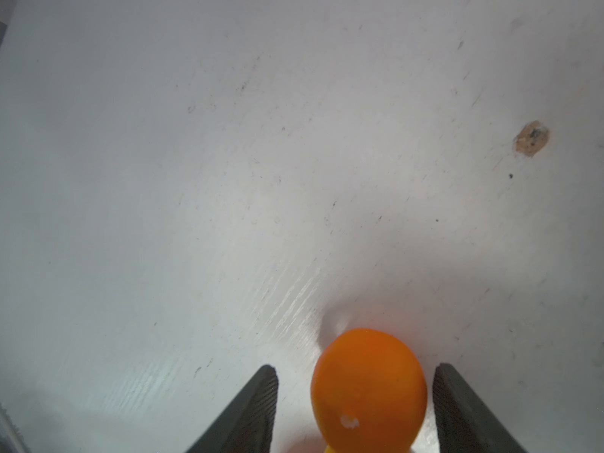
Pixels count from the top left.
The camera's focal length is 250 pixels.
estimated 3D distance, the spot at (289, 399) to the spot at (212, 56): 16.1 centimeters
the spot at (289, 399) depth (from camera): 11.7 centimeters
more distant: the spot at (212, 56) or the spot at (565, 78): the spot at (212, 56)
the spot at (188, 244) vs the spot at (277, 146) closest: the spot at (277, 146)
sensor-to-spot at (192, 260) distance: 14.1 centimeters
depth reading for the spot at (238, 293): 13.0 centimeters
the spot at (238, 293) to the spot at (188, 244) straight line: 3.8 centimeters
